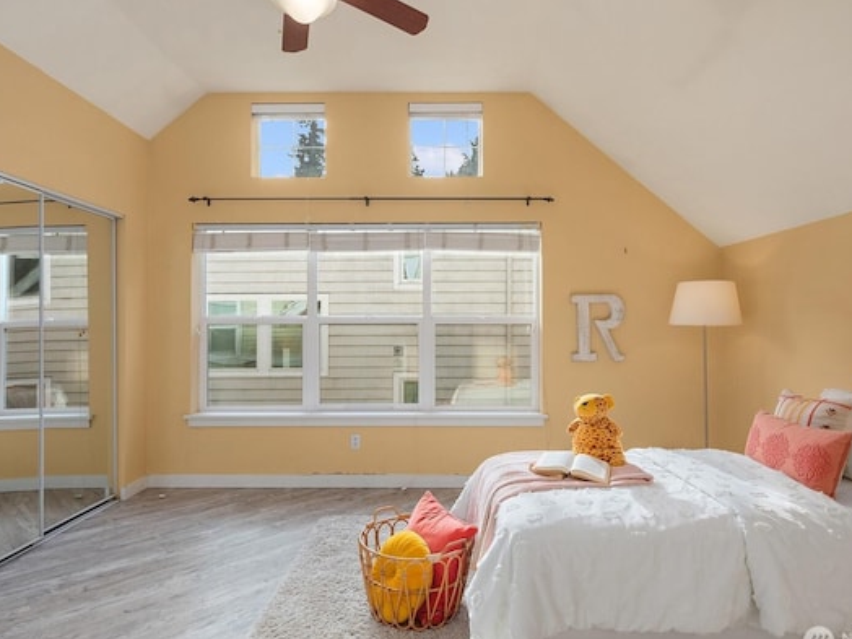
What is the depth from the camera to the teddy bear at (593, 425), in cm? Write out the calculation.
Edges: (608, 394), (608, 465)
True size parallel to the image plane ≈ 32.8 cm
Size in pixels = 465 - 394 = 71 px
Focal length ≈ 490 px
Distance = focal length · true size / size in pixels = 490 · 32.8 / 71 = 226.4 cm
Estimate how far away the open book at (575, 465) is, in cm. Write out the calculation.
Edges: (531, 464), (610, 475)
True size parallel to the image plane ≈ 33.8 cm
Size in pixels = √((610 - 531)² + (475 - 464)²) = 80 px
Distance = focal length · true size / size in pixels = 490 · 33.8 / 80 = 207.0 cm
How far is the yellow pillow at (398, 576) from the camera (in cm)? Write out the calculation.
Edges: (401, 529), (401, 625)
True size parallel to the image plane ≈ 37.8 cm
Size in pixels = 625 - 529 = 96 px
Distance = focal length · true size / size in pixels = 490 · 37.8 / 96 = 192.9 cm
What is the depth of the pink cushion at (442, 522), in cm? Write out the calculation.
Edges: (421, 497), (474, 538)
True size parallel to the image plane ≈ 28.1 cm
Size in pixels = √((474 - 421)² + (538 - 497)²) = 67 px
Distance = focal length · true size / size in pixels = 490 · 28.1 / 67 = 205.5 cm
